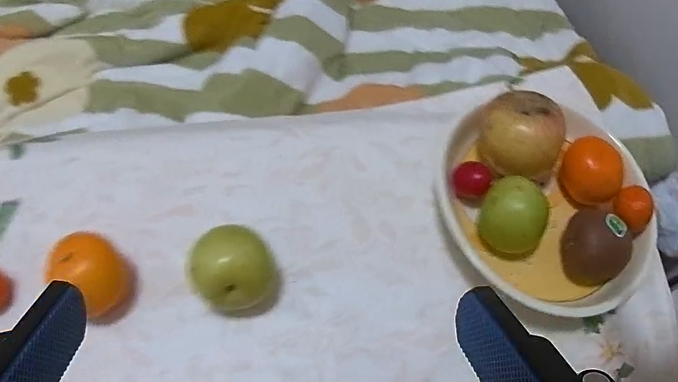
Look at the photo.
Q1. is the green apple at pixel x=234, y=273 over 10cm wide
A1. no

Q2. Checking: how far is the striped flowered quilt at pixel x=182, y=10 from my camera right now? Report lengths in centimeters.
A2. around 75.6cm

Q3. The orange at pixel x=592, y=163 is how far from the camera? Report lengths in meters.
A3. around 0.279m

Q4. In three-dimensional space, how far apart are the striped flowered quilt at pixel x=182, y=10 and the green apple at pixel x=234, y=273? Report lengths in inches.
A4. around 24.4in

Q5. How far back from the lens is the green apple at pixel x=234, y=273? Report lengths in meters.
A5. around 0.255m

